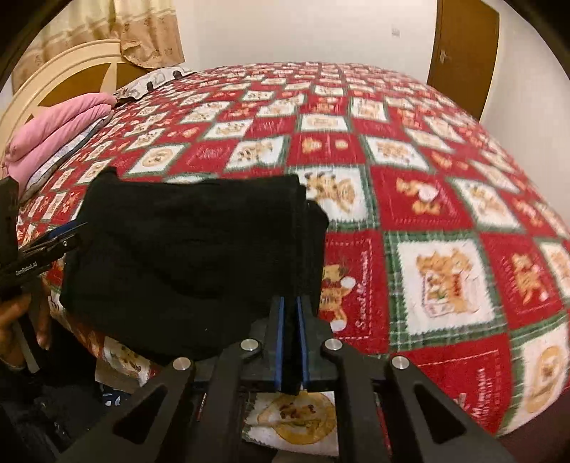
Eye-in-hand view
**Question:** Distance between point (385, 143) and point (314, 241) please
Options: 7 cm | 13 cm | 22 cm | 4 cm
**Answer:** 22 cm

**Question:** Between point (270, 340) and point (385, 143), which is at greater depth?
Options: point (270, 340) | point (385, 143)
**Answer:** point (385, 143)

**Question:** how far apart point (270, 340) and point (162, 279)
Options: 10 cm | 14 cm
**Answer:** 10 cm

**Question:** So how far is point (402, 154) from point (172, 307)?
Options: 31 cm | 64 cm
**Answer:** 31 cm

